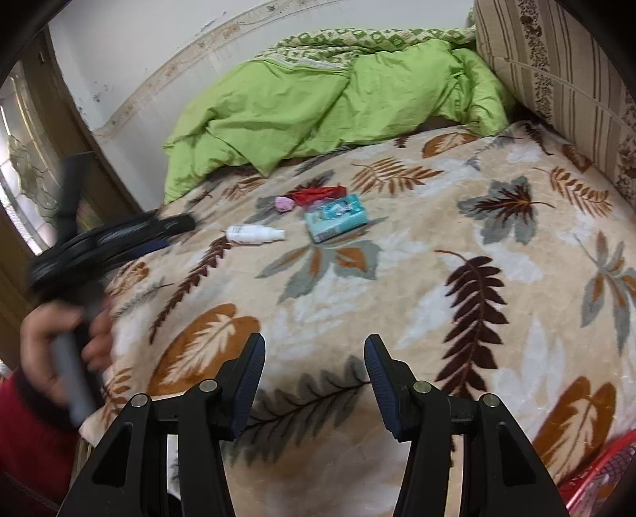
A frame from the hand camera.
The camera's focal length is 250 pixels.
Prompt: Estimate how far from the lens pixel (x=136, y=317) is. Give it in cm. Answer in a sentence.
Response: In this image, the depth of pixel (x=136, y=317) is roughly 35.2 centimeters.

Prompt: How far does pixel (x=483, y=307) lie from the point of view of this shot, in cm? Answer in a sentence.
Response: In this image, the depth of pixel (x=483, y=307) is roughly 17.2 centimeters.

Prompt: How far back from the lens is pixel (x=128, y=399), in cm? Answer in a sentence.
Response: Pixel (x=128, y=399) is at a depth of 22.8 centimeters.

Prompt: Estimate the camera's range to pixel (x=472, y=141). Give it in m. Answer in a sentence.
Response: Seen from the camera, pixel (x=472, y=141) lies at a depth of 0.370 meters.

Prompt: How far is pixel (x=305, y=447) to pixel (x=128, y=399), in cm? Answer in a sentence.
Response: The direct distance between pixel (x=305, y=447) and pixel (x=128, y=399) works out to 26.2 centimeters.

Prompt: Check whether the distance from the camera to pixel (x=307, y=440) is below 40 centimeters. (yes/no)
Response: Yes

